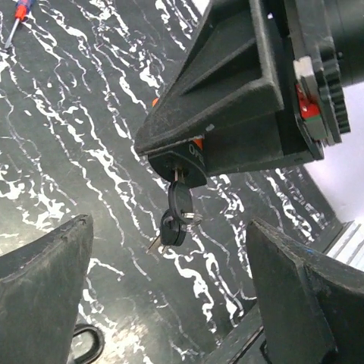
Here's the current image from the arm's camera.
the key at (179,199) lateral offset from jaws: 0.6 centimeters to the right
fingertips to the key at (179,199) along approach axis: 3.3 centimeters
